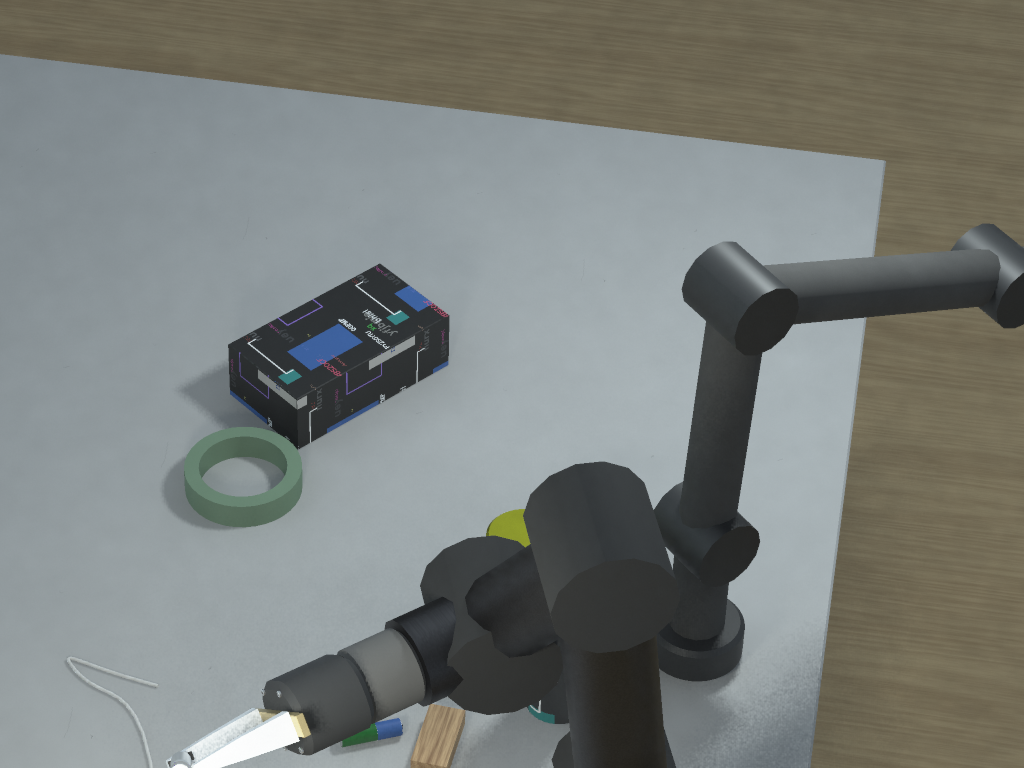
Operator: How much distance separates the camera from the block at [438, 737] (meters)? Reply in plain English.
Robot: I'd say 2.59 meters.
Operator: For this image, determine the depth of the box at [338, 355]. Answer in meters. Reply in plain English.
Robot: I'd say 2.86 meters.
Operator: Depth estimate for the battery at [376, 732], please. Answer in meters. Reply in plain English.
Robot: About 2.60 meters from the camera.
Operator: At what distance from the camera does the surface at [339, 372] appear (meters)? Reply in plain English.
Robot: Depth: 2.85 meters.
